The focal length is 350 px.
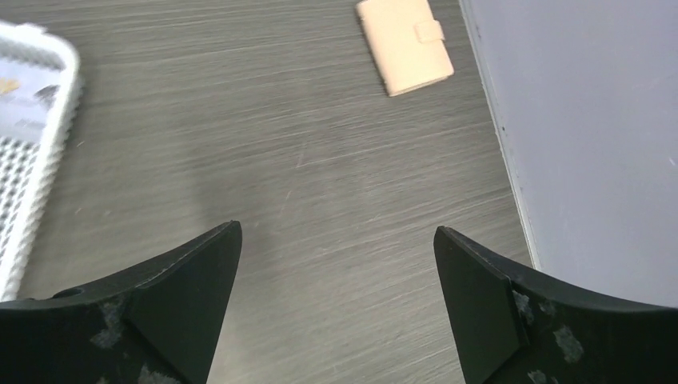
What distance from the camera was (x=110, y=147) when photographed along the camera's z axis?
0.300m

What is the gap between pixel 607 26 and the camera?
0.989 ft

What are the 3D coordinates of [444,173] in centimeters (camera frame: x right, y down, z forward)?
(11.6, -2.3, 39.0)

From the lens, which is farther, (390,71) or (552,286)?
(390,71)

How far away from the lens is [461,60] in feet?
1.361

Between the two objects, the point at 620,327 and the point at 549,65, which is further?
the point at 549,65

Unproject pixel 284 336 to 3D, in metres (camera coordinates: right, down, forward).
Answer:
(-0.053, 0.134, 0.322)

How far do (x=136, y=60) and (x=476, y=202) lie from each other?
0.378 metres

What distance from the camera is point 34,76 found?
10.81 inches

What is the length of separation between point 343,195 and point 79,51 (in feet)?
0.888

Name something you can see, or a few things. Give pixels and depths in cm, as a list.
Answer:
- card holder [405,44]: 36.9 cm

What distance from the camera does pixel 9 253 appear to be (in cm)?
25.1

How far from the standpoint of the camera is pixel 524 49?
0.381 m

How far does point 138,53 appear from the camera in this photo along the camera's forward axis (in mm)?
315

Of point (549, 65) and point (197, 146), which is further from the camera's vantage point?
point (549, 65)

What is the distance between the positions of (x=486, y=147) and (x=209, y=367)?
1.254 ft

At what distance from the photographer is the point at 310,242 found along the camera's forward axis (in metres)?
0.339

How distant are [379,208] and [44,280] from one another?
0.977 feet
